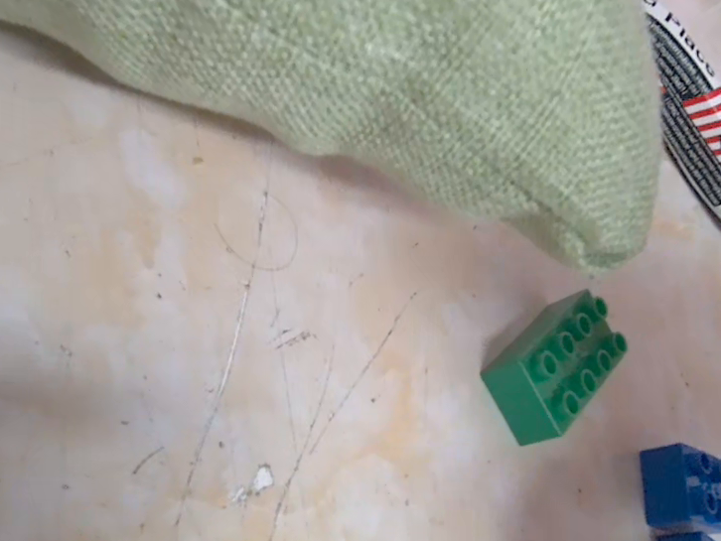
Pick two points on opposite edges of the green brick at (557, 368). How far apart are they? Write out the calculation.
True size ≈ 3.5 cm
Opposite edges: (521, 330), (588, 401)
Size in pixels = √((588 − 521)² + (401 − 330)²) = 98 px
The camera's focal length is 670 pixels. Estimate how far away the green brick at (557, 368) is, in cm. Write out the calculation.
Distance = focal length × true size / size in pixels = 670 × 3.5 / 98 = 23.9 cm
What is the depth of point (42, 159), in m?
0.18
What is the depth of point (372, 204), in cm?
24.8
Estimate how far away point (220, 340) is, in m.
0.20
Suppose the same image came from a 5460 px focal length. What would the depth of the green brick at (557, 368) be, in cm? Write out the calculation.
Distance = focal length × true size / size in pixels = 5460 × 3.5 / 98 = 195.0 cm
